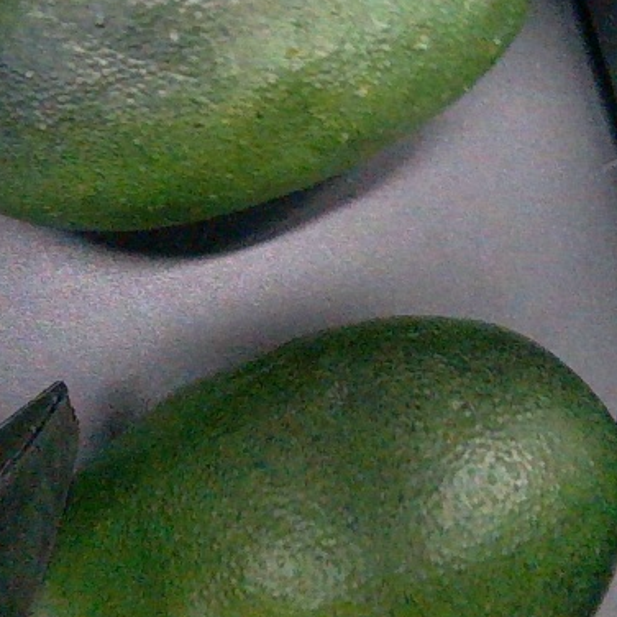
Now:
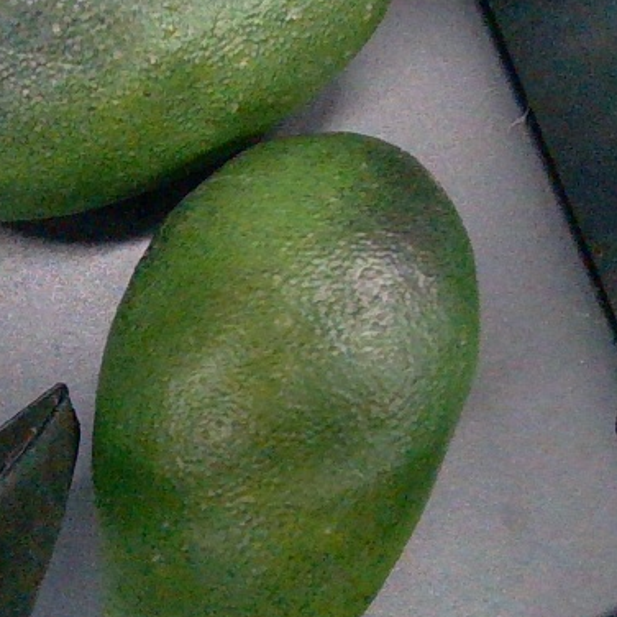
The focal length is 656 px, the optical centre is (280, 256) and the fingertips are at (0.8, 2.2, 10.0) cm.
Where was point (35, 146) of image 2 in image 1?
[130, 160]
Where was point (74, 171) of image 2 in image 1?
[166, 189]
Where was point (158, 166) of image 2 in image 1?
[252, 190]
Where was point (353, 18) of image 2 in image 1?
[480, 53]
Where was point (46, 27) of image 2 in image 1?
[163, 32]
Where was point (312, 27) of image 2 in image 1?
[439, 58]
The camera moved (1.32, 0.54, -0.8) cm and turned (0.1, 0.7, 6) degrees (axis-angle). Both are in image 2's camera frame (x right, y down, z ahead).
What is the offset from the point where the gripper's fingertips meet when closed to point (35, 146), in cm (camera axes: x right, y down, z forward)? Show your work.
Match in image 1: (130, 160)
Lens distortion: small
Without the rotation = (130, 160) rotated by (-0.1, -0.7, -6) degrees = (112, 178)
Parallax in x = 112 − 35 = 77 px
Pixels from centre = 112 − 280 = -168 px
Depth = (focal length × move right − pixels from centre × move ahead) / parallax = (656 × 1.32 − (-168) × (-0.8)) / 77 = (865.92 − 134.4) / 77 = 731.52 / 77 = 9.5 cm
Right of the camera = (x − centre x) × depth / focal length = (35 − 280) × 9.5 / 656 = -3.5 cm
Down from the camera = (y − centre y) × depth / focal length = (146 − 256) × 9.5 / 656 = -1.6 cm
From the fingertips = (right, down, depth) − fingertips = (-3.5, -1.6, 9.5) − (0.8, 2.2, 10.0) = (-4.3, -3.8, -0.5) cm
Between the fingers? no
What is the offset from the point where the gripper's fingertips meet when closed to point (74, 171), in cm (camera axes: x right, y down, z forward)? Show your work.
Match in image 1: (166, 189)
Lens distortion: small
Without the rotation = (166, 189) rotated by (-0.1, -0.7, -6) degrees = (151, 203)
Parallax in x = 151 − 74 = 77 px
Pixels from centre = 151 − 280 = -129 px
Depth = (focal length × move right − pixels from centre × move ahead) / parallax = (656 × 1.32 − (-129) × (-0.8)) / 77 = (865.92 − 103.2) / 77 = 762.72 / 77 = 9.9 cm
Right of the camera = (x − centre x) × depth / focal length = (74 − 280) × 9.9 / 656 = -3.1 cm
Down from the camera = (y − centre y) × depth / focal length = (171 − 256) × 9.9 / 656 = -1.3 cm
From the fingertips = (right, down, depth) − fingertips = (-3.1, -1.3, 9.9) − (0.8, 2.2, 10.0) = (-3.9, -3.5, -0.1) cm
Between the fingers? no
